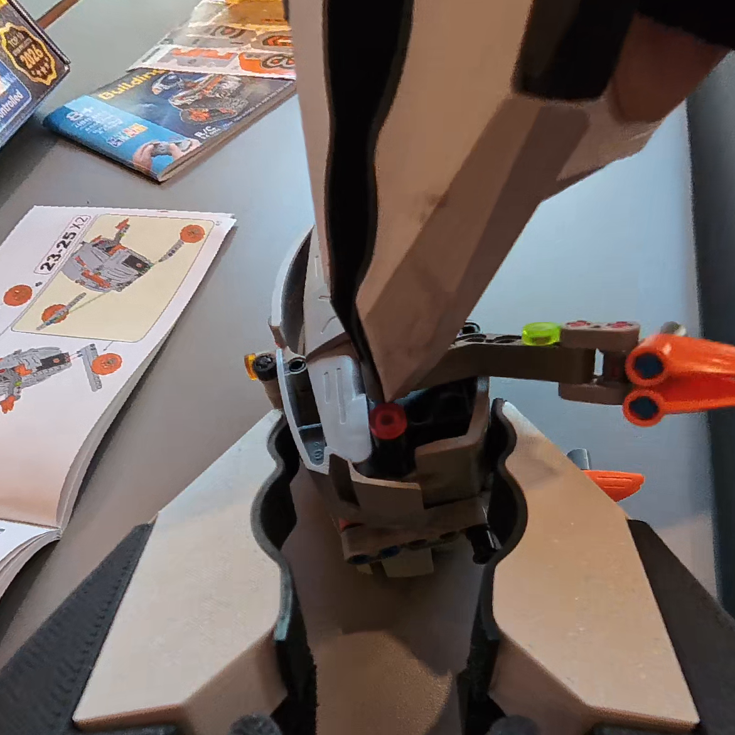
**Does the grey tabletop located at <198, 348> lie farther from the camera than the spot at pixel <122, 238>? (yes/no)**
no

**Distance of the spot at pixel <661, 59> from the lens? Round it.**
8 cm

**Which is farther from the spot the photo was taken from, the spot at pixel <217, 521> or the spot at pixel <447, 583>?**
the spot at pixel <447, 583>

**Which one is closer up, the spot at pixel <525, 574> or the spot at pixel <275, 323>?**
the spot at pixel <525, 574>

